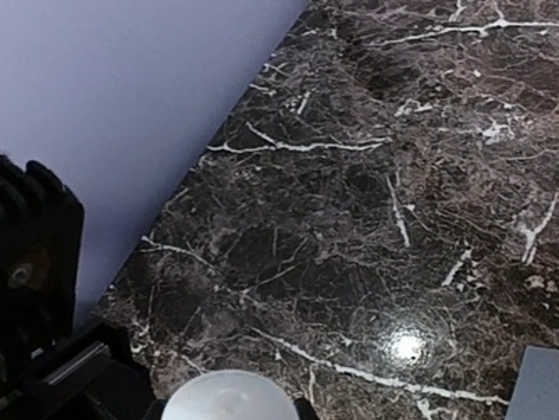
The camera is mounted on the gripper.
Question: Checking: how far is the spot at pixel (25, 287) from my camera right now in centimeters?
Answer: about 9.8 cm

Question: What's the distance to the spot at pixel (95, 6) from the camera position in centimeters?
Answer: about 55.8 cm

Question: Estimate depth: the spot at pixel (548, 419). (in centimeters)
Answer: about 28.1 cm

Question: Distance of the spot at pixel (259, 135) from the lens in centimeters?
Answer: about 63.3 cm

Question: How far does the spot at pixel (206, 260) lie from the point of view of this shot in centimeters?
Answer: about 56.2 cm

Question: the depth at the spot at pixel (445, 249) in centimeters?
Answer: about 40.4 cm

